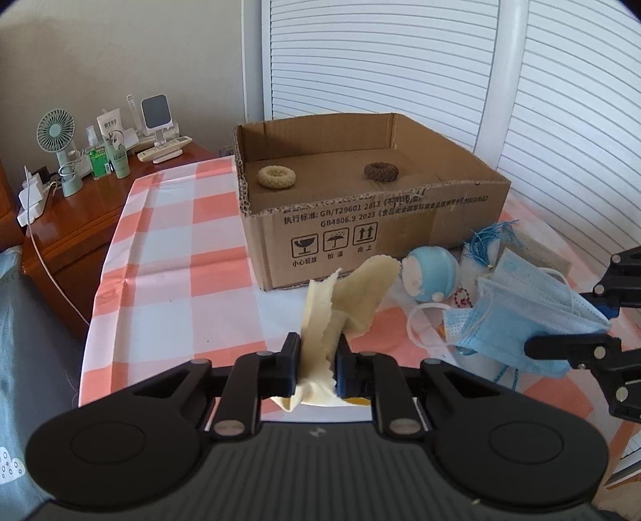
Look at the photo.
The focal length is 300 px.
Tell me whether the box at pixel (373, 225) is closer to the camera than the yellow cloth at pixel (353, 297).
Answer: No
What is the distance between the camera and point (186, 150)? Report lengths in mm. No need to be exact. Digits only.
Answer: 628
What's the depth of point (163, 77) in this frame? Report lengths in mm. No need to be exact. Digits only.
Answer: 673
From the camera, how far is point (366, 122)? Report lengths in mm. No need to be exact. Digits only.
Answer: 415
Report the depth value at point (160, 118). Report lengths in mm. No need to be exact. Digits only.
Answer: 560
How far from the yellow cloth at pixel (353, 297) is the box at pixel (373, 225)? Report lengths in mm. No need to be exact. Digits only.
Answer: 80
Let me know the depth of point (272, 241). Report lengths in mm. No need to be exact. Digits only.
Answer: 208
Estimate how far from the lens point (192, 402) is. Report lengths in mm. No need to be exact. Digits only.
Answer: 72
